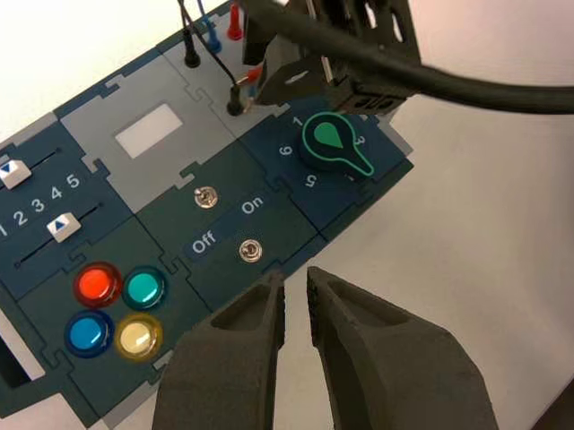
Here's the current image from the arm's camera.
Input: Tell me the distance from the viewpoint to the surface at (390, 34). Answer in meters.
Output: Approximately 0.181 m.
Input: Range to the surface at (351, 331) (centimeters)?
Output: Close to 8.8 cm.
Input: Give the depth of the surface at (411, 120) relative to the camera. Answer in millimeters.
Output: Close to 433 mm.
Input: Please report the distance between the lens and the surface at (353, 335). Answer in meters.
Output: 0.086 m or so.
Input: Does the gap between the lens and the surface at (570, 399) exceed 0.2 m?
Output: yes
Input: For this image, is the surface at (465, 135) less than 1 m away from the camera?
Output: yes
